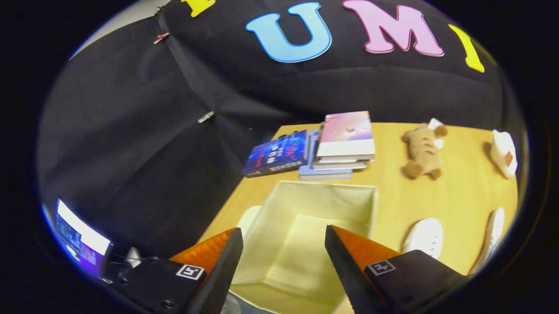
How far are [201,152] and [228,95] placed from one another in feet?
1.295

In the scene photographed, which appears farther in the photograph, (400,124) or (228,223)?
(400,124)

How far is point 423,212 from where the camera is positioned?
0.894 feet

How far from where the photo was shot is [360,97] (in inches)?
23.67

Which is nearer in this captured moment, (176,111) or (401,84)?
(401,84)

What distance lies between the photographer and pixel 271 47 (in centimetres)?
56.2

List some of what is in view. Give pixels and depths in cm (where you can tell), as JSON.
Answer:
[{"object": "dark blue book", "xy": [276, 153], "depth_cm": 61.4}, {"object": "brown plush toy", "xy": [423, 151], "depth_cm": 34.0}, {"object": "lit screen", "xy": [79, 238]}, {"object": "cream fabric storage box", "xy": [341, 197], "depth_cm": 29.4}]

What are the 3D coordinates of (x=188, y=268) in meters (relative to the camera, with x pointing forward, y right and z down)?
(0.063, -0.051, 0.070)

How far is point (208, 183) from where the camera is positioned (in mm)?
894

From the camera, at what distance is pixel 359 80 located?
549mm

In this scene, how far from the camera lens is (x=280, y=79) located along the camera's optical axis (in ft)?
2.259

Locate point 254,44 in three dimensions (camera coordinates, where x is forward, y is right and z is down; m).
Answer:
(0.576, -0.115, -0.563)

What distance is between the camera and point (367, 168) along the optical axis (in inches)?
18.34

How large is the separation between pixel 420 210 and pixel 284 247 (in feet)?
1.161

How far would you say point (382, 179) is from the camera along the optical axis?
412 mm

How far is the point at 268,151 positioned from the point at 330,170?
0.268 m

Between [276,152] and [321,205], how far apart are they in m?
0.327

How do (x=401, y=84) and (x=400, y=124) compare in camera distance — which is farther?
(x=400, y=124)
